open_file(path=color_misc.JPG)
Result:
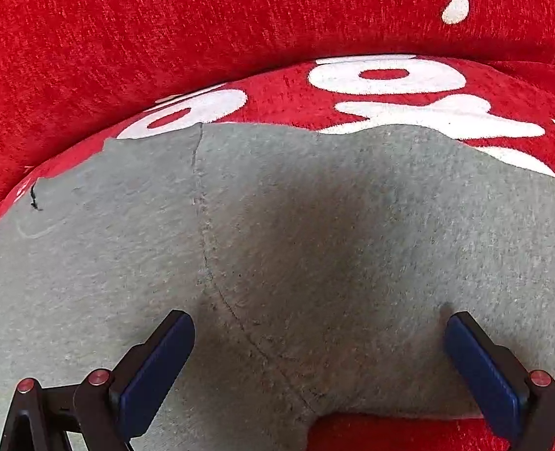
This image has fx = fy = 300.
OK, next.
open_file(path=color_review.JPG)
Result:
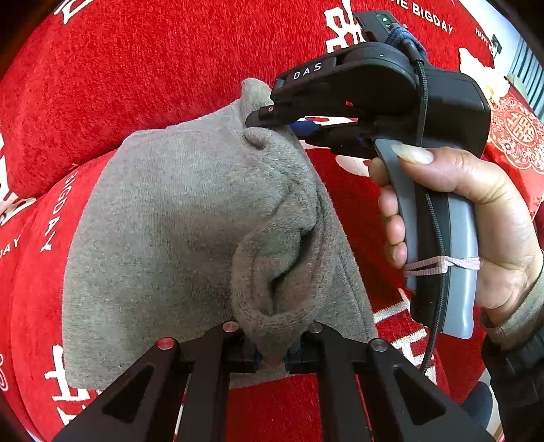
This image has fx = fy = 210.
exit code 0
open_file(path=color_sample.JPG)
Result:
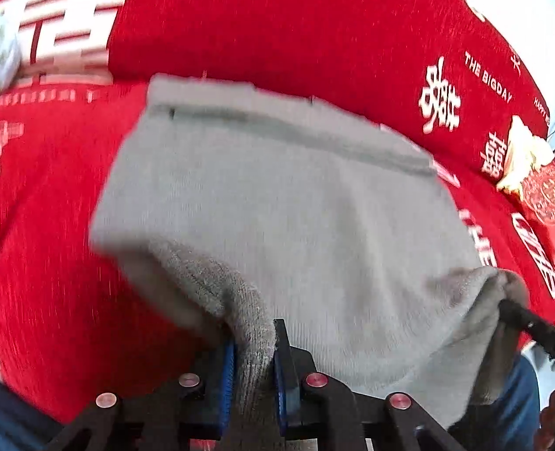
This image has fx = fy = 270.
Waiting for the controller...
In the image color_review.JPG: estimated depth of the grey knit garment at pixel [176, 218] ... 125 millimetres.
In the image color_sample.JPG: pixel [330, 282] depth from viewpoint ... 183 millimetres.
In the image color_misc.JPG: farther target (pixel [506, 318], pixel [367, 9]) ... Pixel [367, 9].
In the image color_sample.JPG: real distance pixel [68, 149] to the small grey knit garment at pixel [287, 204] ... 238 millimetres.
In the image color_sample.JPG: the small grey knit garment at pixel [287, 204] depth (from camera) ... 224 millimetres.
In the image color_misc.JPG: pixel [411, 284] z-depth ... 112 millimetres.
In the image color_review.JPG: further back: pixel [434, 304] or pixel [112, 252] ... Pixel [112, 252].
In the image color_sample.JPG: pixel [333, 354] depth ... 144 millimetres.
